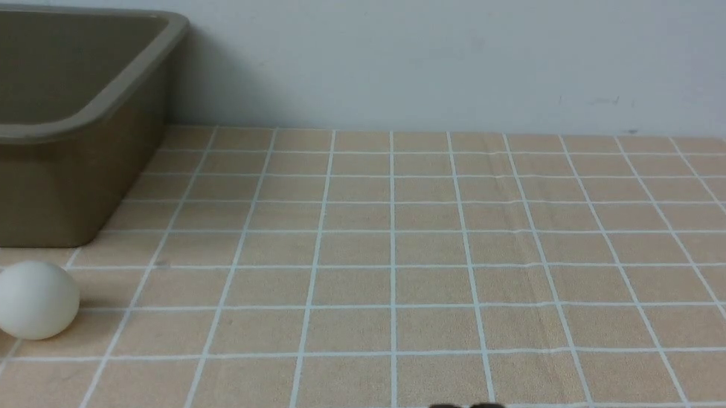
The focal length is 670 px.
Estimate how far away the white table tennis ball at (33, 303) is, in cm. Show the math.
Real span: about 4.0 cm
Edge pixels: (33, 261), (33, 340)
Span in pixels = 340 - 261 = 79 px
Depth = focal length * real span / span in pixels = 670 * 4.0 / 79 = 33.9 cm
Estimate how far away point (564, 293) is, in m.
0.401
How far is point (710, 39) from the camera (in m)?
0.538
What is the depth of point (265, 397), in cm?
32.3
